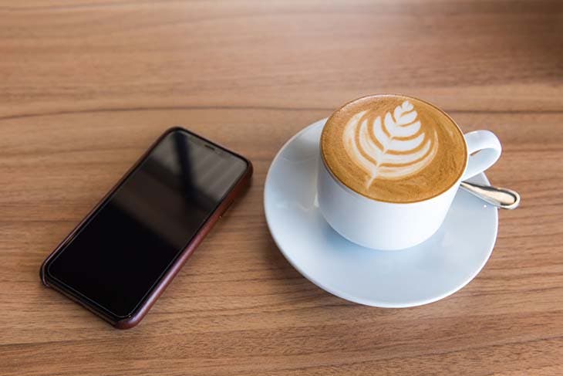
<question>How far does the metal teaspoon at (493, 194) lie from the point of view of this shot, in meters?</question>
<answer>0.568 meters</answer>
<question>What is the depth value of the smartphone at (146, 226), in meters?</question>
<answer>0.553 meters</answer>
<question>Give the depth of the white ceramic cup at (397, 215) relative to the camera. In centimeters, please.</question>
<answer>50.3 centimeters</answer>
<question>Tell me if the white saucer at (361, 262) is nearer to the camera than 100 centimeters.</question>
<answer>Yes</answer>
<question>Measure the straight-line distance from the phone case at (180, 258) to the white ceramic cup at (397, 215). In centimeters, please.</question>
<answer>14.0 centimeters</answer>
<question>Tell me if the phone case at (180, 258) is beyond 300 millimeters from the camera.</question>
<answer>Yes</answer>
